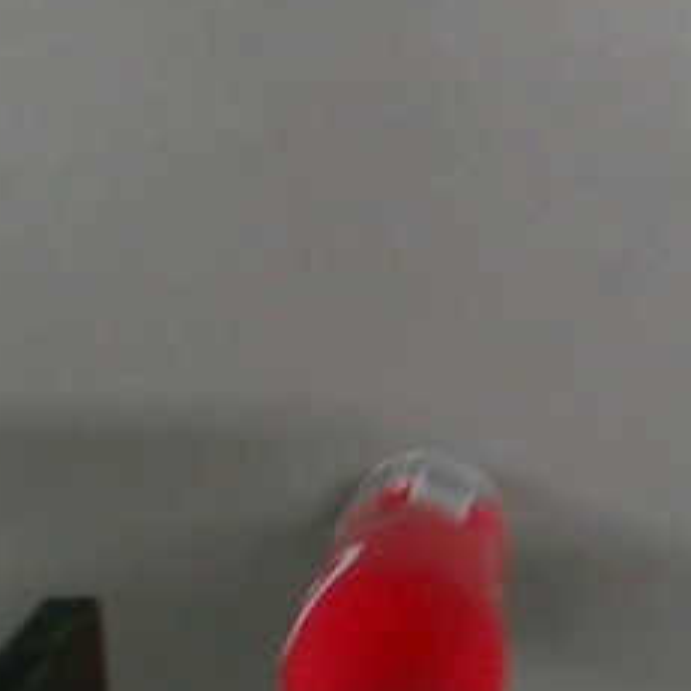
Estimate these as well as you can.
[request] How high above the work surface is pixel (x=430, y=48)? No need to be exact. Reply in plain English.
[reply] Relative to the work surface, the height of pixel (x=430, y=48) is 0 inches.
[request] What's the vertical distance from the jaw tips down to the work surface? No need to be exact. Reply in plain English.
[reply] The tool tip's height over the work surface is 8 inches.
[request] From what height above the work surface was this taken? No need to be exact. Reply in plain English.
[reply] The lens's height over the work surface is 14 inches.
